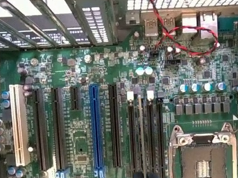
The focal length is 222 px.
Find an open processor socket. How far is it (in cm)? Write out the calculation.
Location: (203, 168)
Endpoints: (168, 165), (236, 162)
Span in the image = √((236 - 168)² + (165 - 162)²) = 68 px
Physical span ≈ 7.7 cm
Distance from the camera = focal length × physical span / span in the image = 222 × 7.7 / 68 = 25.1 cm
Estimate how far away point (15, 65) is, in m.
0.24
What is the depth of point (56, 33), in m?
0.20
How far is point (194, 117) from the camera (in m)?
0.25
